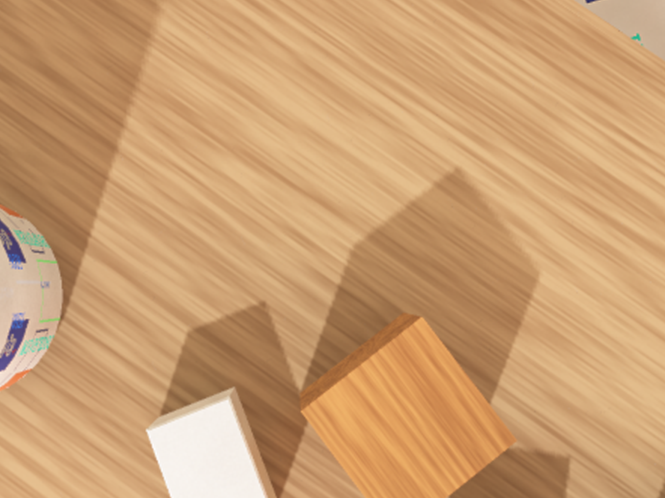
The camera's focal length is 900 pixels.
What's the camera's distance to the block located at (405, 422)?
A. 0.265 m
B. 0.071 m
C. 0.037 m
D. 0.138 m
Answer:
A
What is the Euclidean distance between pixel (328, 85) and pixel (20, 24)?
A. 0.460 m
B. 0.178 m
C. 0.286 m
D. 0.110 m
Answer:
D
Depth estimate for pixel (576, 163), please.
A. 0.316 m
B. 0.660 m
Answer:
A
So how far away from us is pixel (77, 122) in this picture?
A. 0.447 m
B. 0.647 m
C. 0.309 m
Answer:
C
